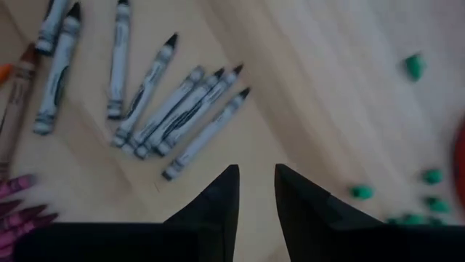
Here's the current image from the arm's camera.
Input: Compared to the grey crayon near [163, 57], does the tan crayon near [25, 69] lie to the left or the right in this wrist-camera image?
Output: Left
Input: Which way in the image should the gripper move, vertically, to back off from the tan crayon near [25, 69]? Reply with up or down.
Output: Down
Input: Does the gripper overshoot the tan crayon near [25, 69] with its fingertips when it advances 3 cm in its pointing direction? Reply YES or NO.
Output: NO
